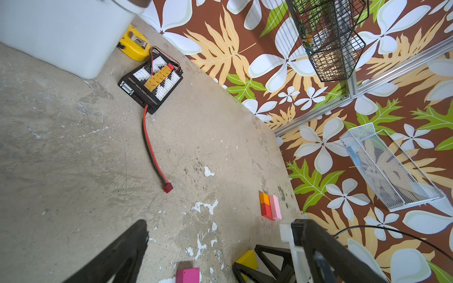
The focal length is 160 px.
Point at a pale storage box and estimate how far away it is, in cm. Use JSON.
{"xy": [61, 36], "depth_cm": 16.6}
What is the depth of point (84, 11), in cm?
14.9
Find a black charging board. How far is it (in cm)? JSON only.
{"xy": [150, 83], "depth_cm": 28.1}
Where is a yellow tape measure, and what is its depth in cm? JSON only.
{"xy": [133, 45], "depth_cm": 28.9}
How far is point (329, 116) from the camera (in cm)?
79.1
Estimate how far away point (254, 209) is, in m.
0.416
